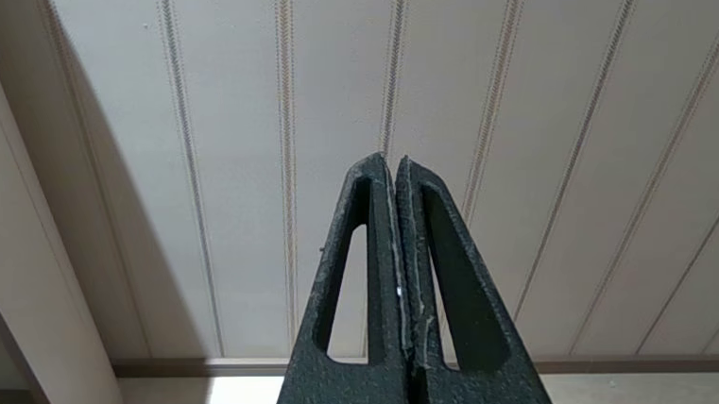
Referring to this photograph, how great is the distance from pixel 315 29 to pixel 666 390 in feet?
2.656

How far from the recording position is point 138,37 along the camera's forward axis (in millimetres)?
651

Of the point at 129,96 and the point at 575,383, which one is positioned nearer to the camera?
the point at 129,96

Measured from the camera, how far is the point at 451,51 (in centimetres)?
66.0

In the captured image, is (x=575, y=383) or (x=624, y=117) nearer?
(x=624, y=117)

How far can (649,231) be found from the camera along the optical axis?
2.729 ft

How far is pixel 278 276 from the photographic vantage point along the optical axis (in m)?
0.911

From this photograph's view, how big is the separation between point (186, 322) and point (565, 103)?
66.6 centimetres

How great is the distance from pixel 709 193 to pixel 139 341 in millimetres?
887

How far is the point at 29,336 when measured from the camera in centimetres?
69.1

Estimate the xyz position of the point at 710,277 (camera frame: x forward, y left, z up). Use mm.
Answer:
(891, -502, -107)

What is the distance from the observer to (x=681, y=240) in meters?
0.842

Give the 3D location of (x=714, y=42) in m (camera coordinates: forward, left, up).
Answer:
(0.646, -0.369, 0.167)

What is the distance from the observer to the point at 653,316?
95.5 cm

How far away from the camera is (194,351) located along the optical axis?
1049mm

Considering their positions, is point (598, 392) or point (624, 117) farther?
point (598, 392)

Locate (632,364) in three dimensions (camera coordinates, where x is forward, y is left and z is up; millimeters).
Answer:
(1032, -453, -271)

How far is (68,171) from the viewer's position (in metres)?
0.778

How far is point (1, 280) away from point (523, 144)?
0.602 meters

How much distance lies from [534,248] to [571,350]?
263 mm

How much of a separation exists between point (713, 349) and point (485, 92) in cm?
64.9
